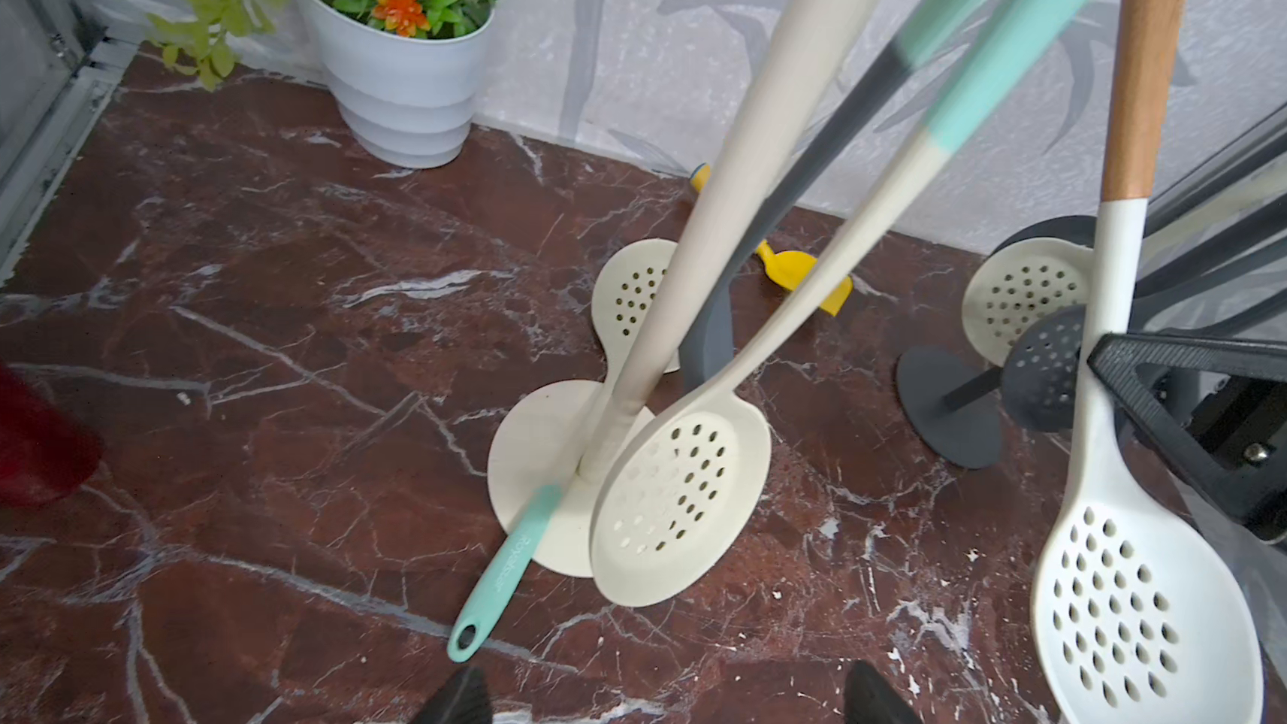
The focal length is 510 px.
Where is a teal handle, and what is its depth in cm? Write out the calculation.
Pixel: (952, 116)
Endpoints: (992, 16), (1038, 57)
Size in pixels = sqrt((1038 - 992)**2 + (57 - 16)**2) = 62 px
True size ~ 1.1 cm
Depth = focal length * true size / size in pixels = 510 * 1.1 / 62 = 9.0 cm
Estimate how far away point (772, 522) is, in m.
0.41
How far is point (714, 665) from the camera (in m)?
0.34
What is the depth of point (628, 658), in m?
0.33
